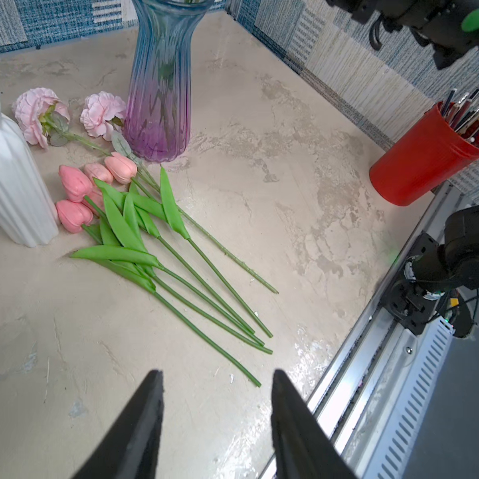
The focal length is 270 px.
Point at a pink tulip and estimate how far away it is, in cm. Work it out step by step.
Position in the image: (74, 213)
Endpoints: (62, 200), (81, 224)
Size in pixels = √((81 − 62)² + (224 − 200)²) = 31 px
Physical size ≈ 3.8 cm
Depth = focal length × physical size / size in pixels = 270 × 3.8 / 31 = 33.1 cm
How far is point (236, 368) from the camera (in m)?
0.330
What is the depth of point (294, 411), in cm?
7.7
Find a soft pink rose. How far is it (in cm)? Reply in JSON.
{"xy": [105, 105], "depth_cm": 41.5}
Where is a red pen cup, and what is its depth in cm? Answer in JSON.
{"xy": [430, 153], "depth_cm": 45.8}
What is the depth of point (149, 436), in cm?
6.9
